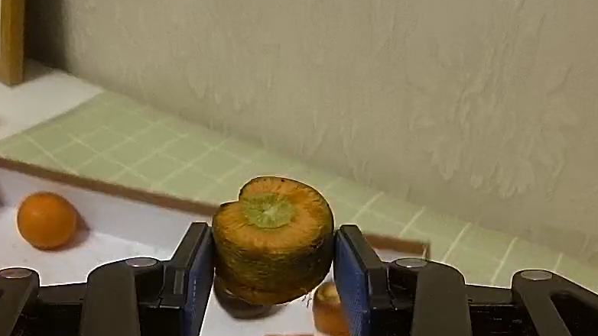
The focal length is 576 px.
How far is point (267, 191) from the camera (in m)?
0.147
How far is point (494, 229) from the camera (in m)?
0.433
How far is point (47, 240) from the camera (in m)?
0.365
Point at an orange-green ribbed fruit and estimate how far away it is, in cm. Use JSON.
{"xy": [274, 236], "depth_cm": 13.5}
